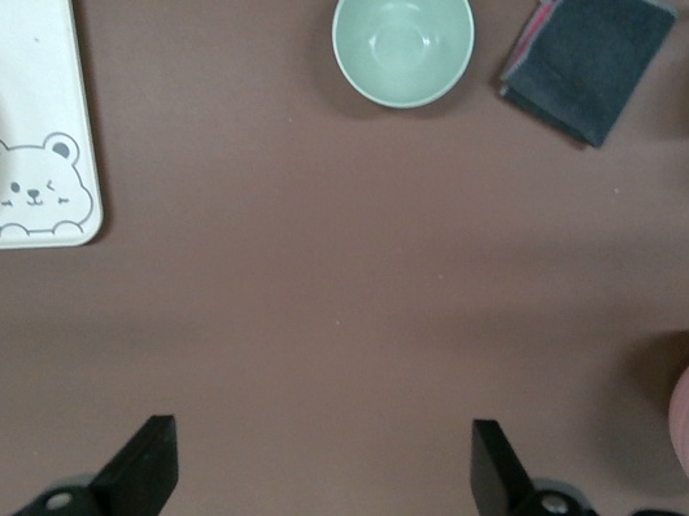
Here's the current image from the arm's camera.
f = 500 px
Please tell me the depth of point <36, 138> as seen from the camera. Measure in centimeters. 49.5 centimeters
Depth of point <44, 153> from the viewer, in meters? 0.498 meters
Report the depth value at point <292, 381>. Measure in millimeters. 542 millimeters
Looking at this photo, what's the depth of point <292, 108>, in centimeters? 48.2 centimeters
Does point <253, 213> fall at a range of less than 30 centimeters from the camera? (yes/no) no
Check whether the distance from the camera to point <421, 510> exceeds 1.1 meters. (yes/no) no
